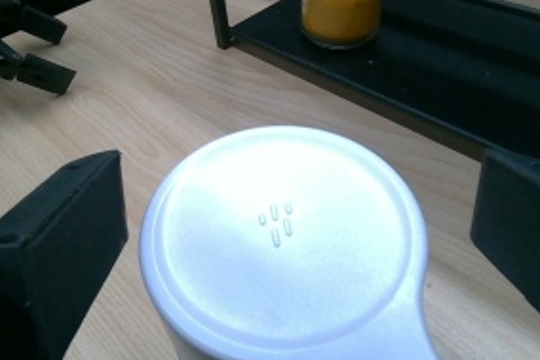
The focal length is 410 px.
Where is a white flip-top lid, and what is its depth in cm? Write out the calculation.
Position in the image: (284, 235)
Endpoints: (141, 245), (426, 245)
Apparent span = 426 - 141 = 285 px
Real span ~ 5.7 cm
Distance = focal length * real span / apparent span = 410 * 5.7 / 285 = 8.2 cm
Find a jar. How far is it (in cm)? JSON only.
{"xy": [341, 14], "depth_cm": 31.7}
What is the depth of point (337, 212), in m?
0.09
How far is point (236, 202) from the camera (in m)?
0.09
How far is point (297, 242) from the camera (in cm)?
8.4
